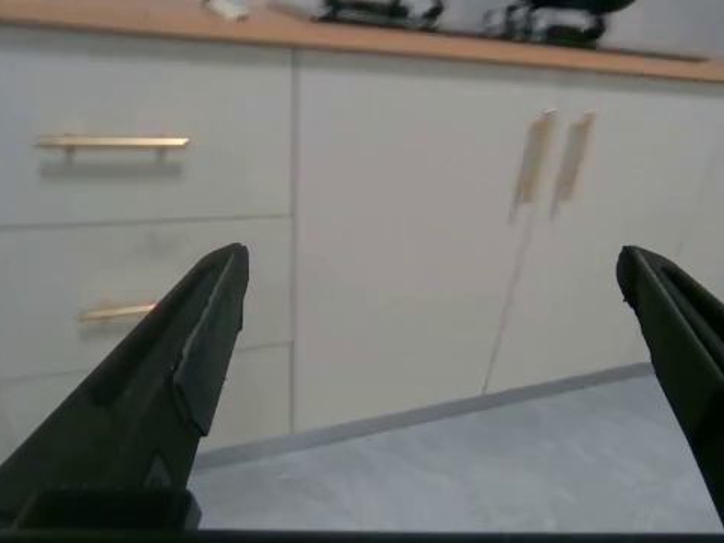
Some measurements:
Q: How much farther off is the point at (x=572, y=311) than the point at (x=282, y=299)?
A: 27.9 centimetres
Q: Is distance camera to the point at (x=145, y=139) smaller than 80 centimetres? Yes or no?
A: yes
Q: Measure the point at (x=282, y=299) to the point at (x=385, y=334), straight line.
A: 20.9 centimetres
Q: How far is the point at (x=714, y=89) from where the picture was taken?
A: 82.8 centimetres
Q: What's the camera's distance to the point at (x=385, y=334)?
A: 87.9 centimetres
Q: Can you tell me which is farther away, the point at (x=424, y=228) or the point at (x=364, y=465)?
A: the point at (x=364, y=465)
